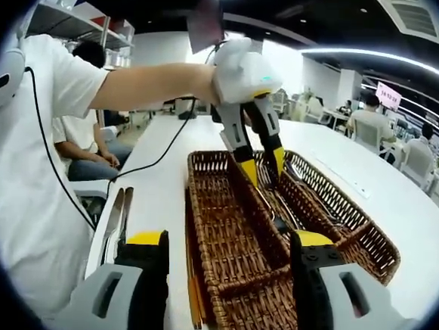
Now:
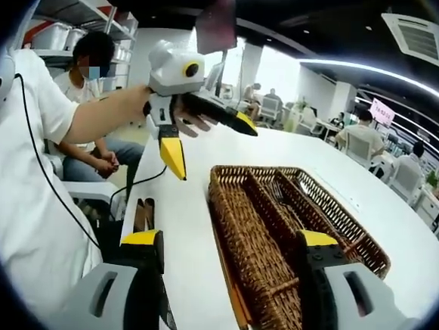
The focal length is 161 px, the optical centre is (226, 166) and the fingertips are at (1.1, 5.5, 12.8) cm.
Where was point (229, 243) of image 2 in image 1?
[197, 231]
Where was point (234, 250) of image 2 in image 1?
[201, 239]
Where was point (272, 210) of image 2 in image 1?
[252, 196]
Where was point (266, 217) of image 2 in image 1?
[245, 204]
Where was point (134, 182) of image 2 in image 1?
[120, 173]
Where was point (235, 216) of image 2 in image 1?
[210, 202]
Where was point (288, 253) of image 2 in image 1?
[266, 245]
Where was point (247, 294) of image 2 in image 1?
[204, 287]
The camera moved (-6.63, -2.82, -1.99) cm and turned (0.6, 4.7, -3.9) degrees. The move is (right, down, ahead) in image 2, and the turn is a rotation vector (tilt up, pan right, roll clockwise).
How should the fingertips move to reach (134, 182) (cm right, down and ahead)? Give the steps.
Match in image 1: (120, 173)
Lens distortion: too large to triangulate
Depth by eye ≈ 29.9 cm
Right of the camera ≈ -19.5 cm
Down from the camera ≈ 3.5 cm
Offset = (right, down, depth) - fingertips = (-19.5, 3.5, 29.9) - (1.1, 5.5, 12.8) = (-20.6, -2.0, 17.1) cm
Is that point where the fingertips would close? no
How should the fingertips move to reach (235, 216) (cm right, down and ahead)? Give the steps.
Match in image 1: (210, 202)
Lens distortion: small
Corrected for the turn = (210, 202) rotated by (-0.6, -4.7, 3.9) degrees = (194, 203)
Parallax in x = 194 - 235 = -41 px
Pixels from centre = 194 - 226 = -32 px
Depth = (focal length × move right - pixels from centre × move ahead) / parallax = (161 × (-6.63) - (-32) × (-1.99)) / (-41) = (-1067.43 - 63.68) / (-41) = -1131.11 / (-41) = 27.6 cm
Right of the camera ≈ 1.6 cm
Down from the camera ≈ 8.9 cm
Offset = (right, down, depth) - fingertips = (1.6, 8.9, 27.6) - (1.1, 5.5, 12.8) = (0.5, 3.4, 14.8) cm
Is that point where the fingertips would close? no
